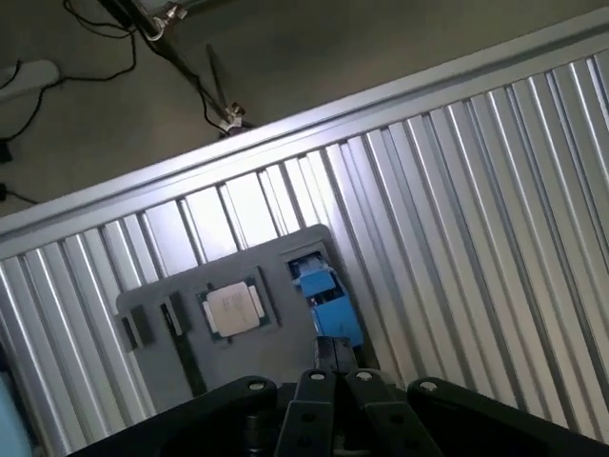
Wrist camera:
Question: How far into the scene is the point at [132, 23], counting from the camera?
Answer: 0.408 metres

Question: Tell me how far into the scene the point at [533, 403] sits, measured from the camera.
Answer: 0.348 metres

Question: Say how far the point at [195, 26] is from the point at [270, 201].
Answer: 1.041 metres

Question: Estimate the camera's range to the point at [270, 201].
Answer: 0.346 metres

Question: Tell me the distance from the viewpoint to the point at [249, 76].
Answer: 1.140 metres

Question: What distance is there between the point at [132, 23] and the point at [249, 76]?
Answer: 0.773 metres

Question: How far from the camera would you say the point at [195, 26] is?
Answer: 1.138 metres

